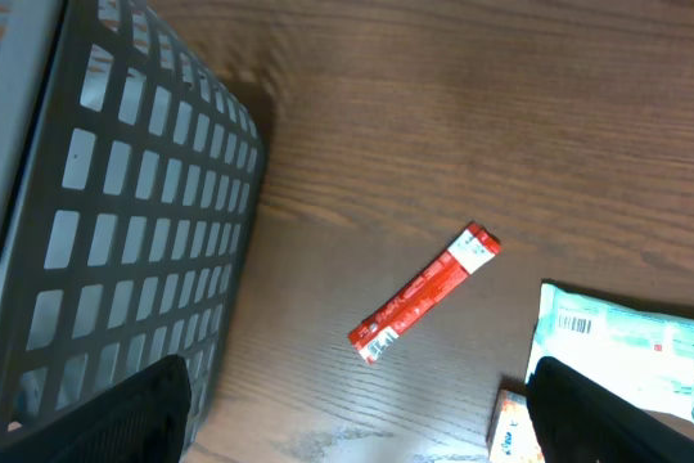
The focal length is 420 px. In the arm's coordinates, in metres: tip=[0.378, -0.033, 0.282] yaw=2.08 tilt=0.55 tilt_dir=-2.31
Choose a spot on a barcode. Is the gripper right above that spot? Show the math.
Barcode: at (375, 346)
Going straight down, the gripper lands at: (414, 290)
Gap right in the image ≈ -0.035 m
Gap up in the image ≈ -0.053 m
Image right, in the arm's axes = (cos(yaw), sin(yaw)) = (cos(2.08), sin(2.08)) = (-0.487, 0.873)
Image up, in the arm's axes = (-sin(yaw), cos(yaw)) = (-0.873, -0.487)
Move = gap right × image right + gap up × image up = -0.035 × (-0.487, 0.873) + (-0.053) × (-0.873, -0.487) = (0.063, -0.005) m
New position = tip + move = (0.378, -0.033) + (0.063, -0.005) = (0.441, -0.038) m
Distance to move = √(0.063² + (-0.005)²) = 0.063 m
Lined up (within 0.02 m)? 0.063 ≥ 0.02, so no
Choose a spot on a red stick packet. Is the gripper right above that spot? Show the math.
Red stick packet: at (471, 251)
Going straight down, the gripper lands at: (414, 290)
Gap right in the image ≈ 0.049 m
Gap up in the image ≈ 0.034 m
Image right, in the arm's axes = (cos(yaw), sin(yaw)) = (cos(2.08), sin(2.08)) = (-0.487, 0.873)
Image up, in the arm's axes = (-sin(yaw), cos(yaw)) = (-0.873, -0.487)
Move = gap right × image right + gap up × image up = 0.049 × (-0.487, 0.873) + 0.034 × (-0.873, -0.487) = (-0.054, 0.026) m
New position = tip + move = (0.378, -0.033) + (-0.054, 0.026) = (0.324, -0.007) m
Distance to move = √((-0.054)² + 0.026²) = 0.060 m
Lined up (within 0.02 m)? 0.060 ≥ 0.02, so no
